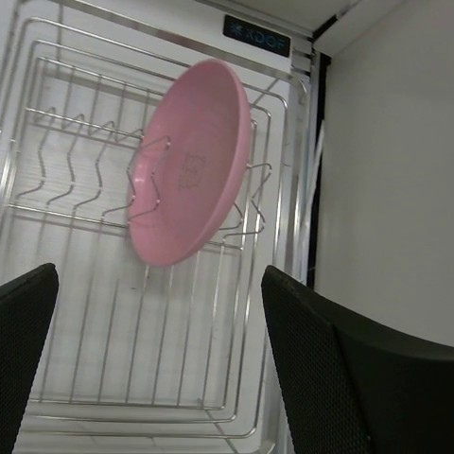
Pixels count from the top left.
**Question:** Starting from the centre of the picture, which direction leads toward the silver dish rack near [108, 378], right or left? Return JSON.
**Answer:** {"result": "left"}

**Question:** If you read the photo like a line of English text, does the silver dish rack near [108, 378] come before or after the middle? Return JSON.
**Answer:** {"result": "before"}

